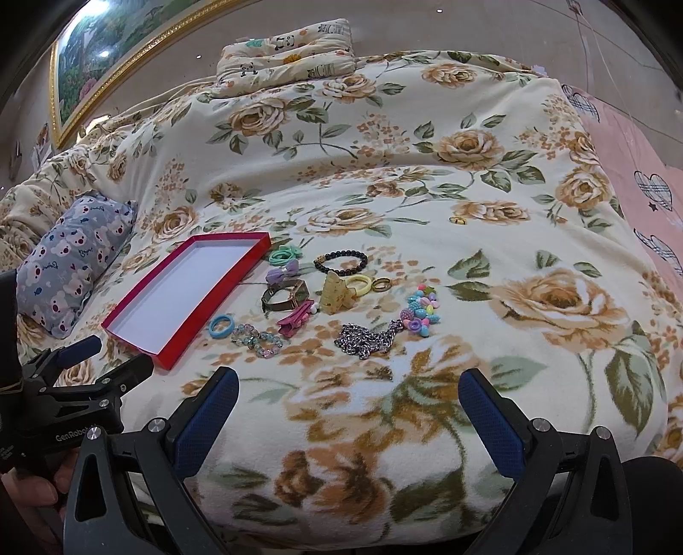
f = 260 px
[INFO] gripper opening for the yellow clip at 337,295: 36 millimetres.
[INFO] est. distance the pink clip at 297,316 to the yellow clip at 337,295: 49 millimetres.
